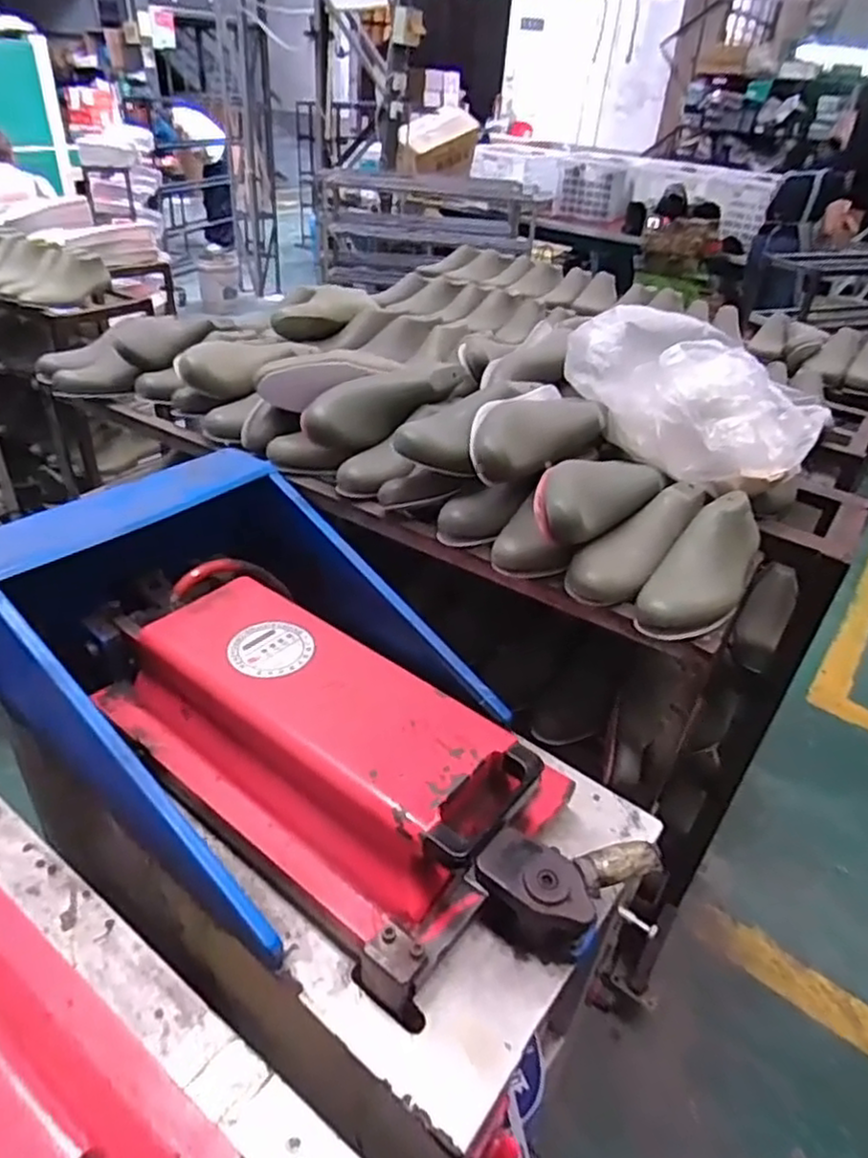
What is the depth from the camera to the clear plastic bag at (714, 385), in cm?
93.7
